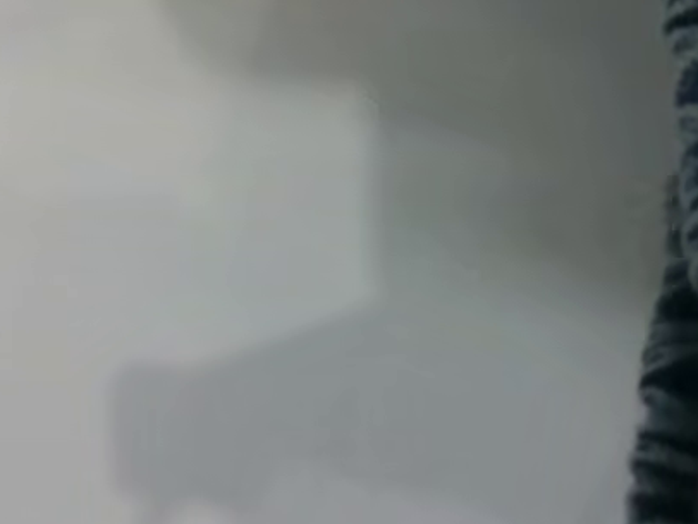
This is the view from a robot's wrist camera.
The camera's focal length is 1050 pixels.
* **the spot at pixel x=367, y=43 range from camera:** 20.3 cm
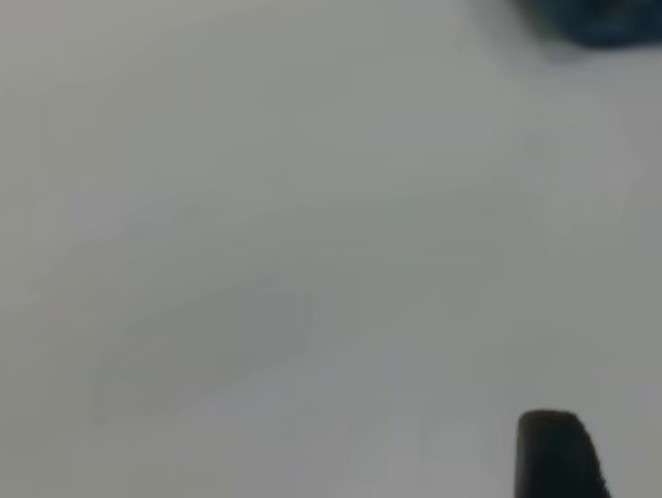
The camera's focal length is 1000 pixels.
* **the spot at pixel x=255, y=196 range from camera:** 44.7 cm
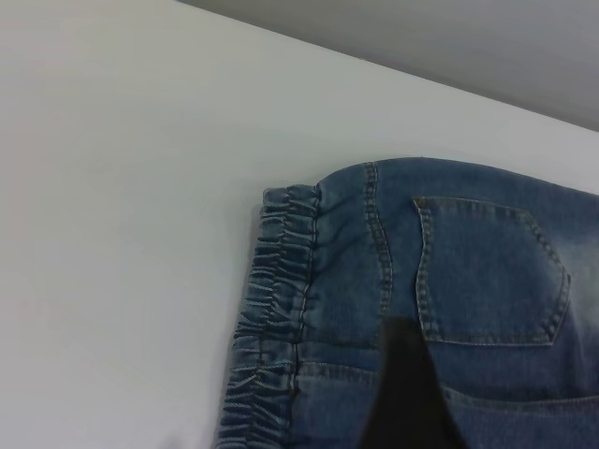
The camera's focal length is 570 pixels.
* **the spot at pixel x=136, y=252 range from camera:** 38.7 cm
